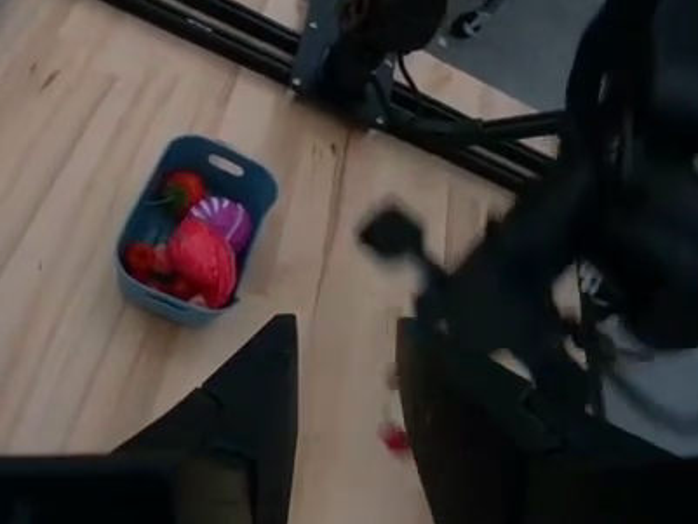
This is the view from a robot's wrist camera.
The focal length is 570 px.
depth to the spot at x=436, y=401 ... 86 millimetres
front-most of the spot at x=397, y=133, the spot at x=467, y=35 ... The spot at x=397, y=133
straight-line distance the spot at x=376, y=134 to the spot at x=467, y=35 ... 1952 millimetres
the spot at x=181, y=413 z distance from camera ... 66 millimetres
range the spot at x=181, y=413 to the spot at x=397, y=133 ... 660 millimetres
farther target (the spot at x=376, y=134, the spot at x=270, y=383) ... The spot at x=376, y=134
